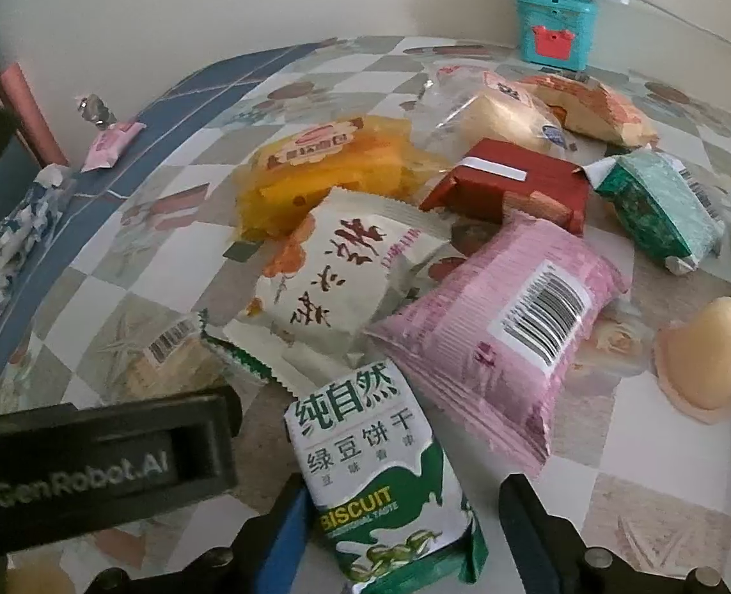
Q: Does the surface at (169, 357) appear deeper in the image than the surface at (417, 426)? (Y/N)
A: Y.
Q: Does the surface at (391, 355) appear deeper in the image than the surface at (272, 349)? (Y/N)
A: N.
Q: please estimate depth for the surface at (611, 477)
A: Roughly 0.105 m from the viewpoint.
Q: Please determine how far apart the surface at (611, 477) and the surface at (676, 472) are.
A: approx 0.029 m
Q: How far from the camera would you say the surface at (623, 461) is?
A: Roughly 0.107 m from the viewpoint.
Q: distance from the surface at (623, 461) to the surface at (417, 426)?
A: roughly 0.078 m
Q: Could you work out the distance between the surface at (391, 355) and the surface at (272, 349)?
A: 0.056 m
